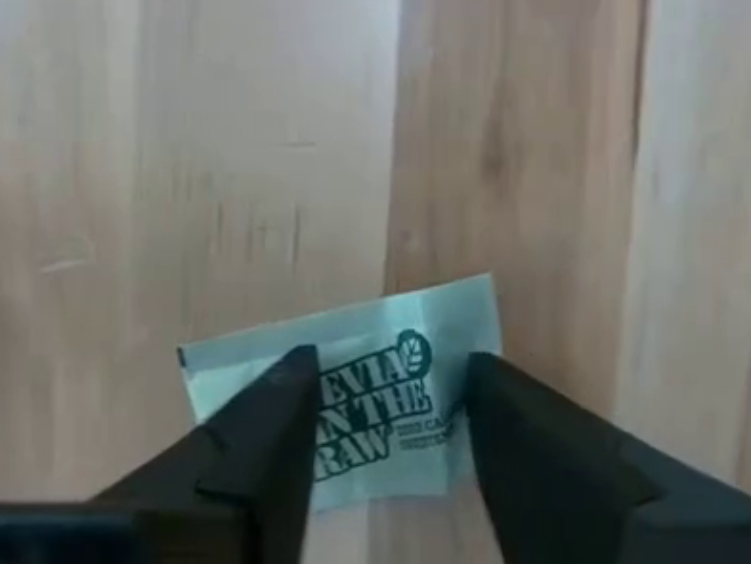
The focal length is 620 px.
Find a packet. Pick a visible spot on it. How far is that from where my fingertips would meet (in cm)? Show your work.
Where the fingertips would meet: pixel (400, 385), depth ≈ 11.0 cm
Packet: pixel (352, 404), depth ≈ 11.1 cm
Ahead = object depth - fingertip depth = 11.1 - 11.0 = 0.1 cm
Right of the fingertips ≈ -0.8 cm
Down from the fingertips ≈ 0.4 cm
Straight-line distance = √(ahead² + right² + down²) = √(0.1² + (-0.8)² + 0.4²) = 0.9 cm
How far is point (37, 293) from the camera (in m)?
0.108
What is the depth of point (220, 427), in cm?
7.5
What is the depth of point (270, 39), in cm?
10.5
